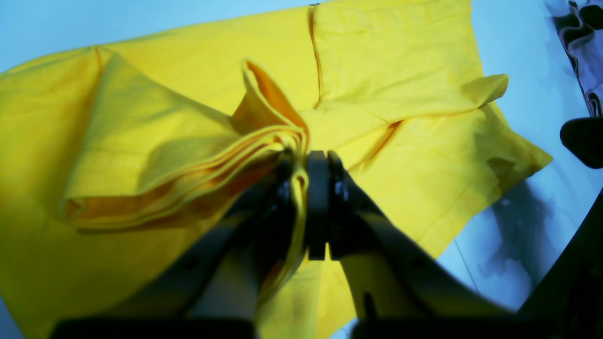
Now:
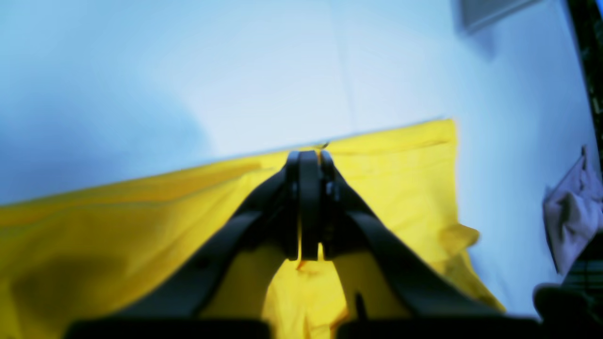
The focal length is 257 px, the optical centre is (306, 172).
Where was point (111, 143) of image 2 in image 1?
[140, 13]
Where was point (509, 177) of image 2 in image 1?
[542, 33]
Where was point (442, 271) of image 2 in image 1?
[470, 121]
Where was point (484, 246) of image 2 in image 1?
[522, 103]
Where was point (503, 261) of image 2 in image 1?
[549, 119]
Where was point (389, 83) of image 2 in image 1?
out of view
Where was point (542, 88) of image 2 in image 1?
out of view
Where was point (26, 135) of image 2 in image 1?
[81, 11]
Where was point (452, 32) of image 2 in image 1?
out of view
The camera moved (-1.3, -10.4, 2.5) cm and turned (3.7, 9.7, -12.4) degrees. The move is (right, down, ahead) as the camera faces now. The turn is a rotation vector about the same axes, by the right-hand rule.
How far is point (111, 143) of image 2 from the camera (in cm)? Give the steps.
In image 1: (140, 13)
Lens distortion: small
With the camera's turn undone = (140, 13) rotated by (-3.7, -9.7, 12.4) degrees = (122, -21)
Parallax in y = -21 - 143 = -164 px
Pixels from centre = -21 - 172 = -193 px
Depth = (focal length * move down - pixels from centre * move ahead) / parallax = (257 * (-10.4) - (-193) * 2.5) / (-164) = (-2672.8 - (-482.5)) / (-164) = -2190.3 / (-164) = 13.4 cm
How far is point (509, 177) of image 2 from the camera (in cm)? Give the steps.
In image 1: (542, 33)
Lens distortion: small
With the camera's turn undone = (542, 33) rotated by (-3.7, -9.7, 12.4) degrees = (486, 111)
Parallax in y = 111 - 177 = -66 px
Pixels from centre = 111 - 172 = -61 px
Depth = (focal length * move down - pixels from centre * move ahead) / parallax = (257 * (-10.4) - (-61) * 2.5) / (-66) = (-2672.8 - (-152.5)) / (-66) = -2520.3 / (-66) = 38.2 cm
